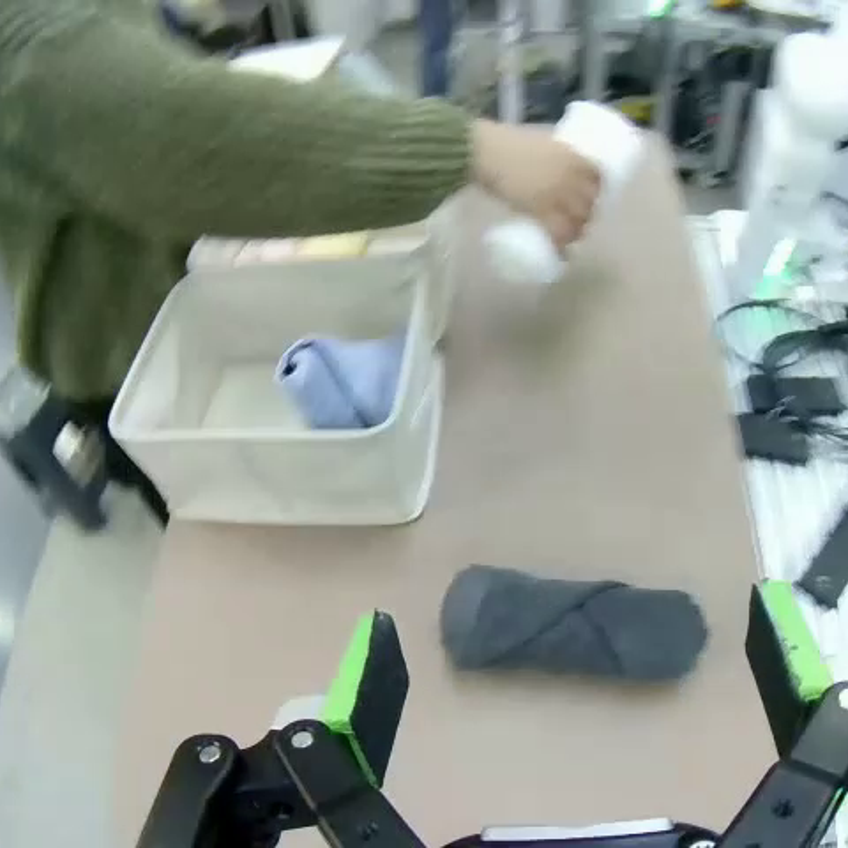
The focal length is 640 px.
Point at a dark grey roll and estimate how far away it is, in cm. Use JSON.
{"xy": [506, 619], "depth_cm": 47.1}
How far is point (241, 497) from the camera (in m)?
0.573
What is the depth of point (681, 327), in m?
0.746
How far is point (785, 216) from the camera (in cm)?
92.7
